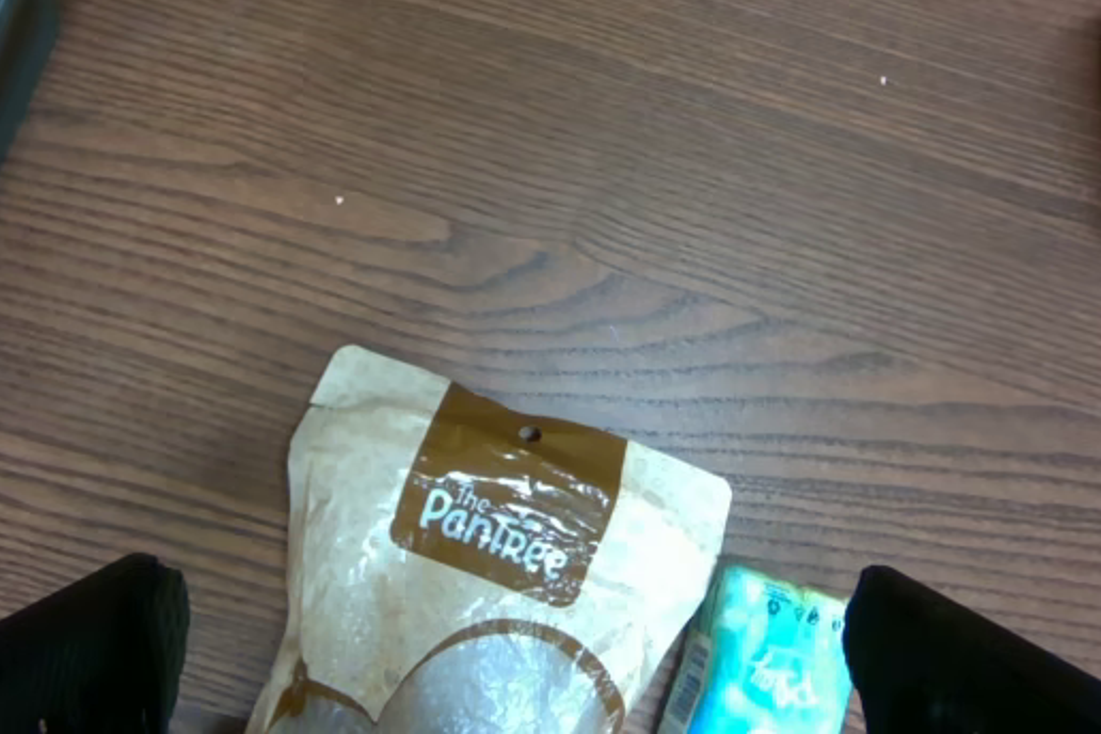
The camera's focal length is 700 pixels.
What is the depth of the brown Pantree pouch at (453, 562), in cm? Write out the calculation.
Physical size ~ 14.2 cm
Endpoints: (290, 538), (701, 600)
Size in pixels = sqrt((701 - 290)**2 + (600 - 538)**2) = 416 px
Depth = focal length * physical size / size in pixels = 700 * 14.2 / 416 = 23.9 cm
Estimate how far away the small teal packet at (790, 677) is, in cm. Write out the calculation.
Physical size ~ 5.5 cm
Endpoints: (686, 646), (847, 695)
Size in pixels = sqrt((847 - 686)**2 + (695 - 646)**2) = 168 px
Depth = focal length * physical size / size in pixels = 700 * 5.5 / 168 = 22.9 cm
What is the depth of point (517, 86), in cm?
28.5
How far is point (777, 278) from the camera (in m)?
0.282
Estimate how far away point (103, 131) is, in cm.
26.5
